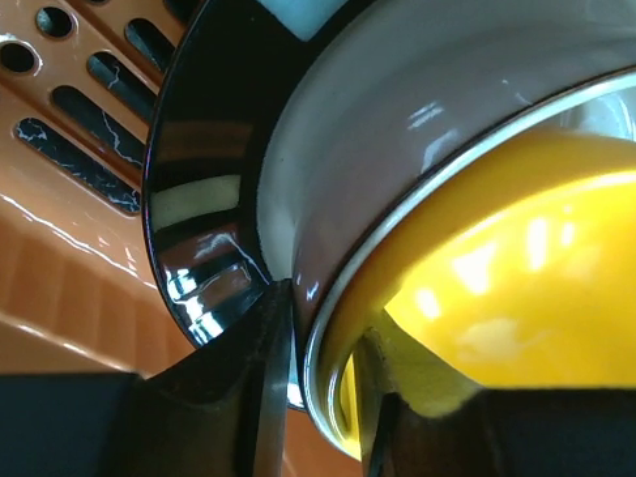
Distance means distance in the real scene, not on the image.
What's the distance between point (362,213) and point (379,164)? Tell me briefly. It's about 1.2cm.
Assess if point (362,213) is at a larger distance from the camera than point (435,380). (yes/no) yes
How much farther into the scene does point (562,336) lie than point (379,164)? Tell me briefly. Close to 5.0cm.
Would point (144,220) be farther from the viewpoint than point (212,311)? (yes/no) no
What's the range from the camera to point (128,256)? Tell me briefly. Close to 20.5cm.
How far is point (435,380) away from point (562,336)? Tell me briefly. The distance is about 9.7cm.
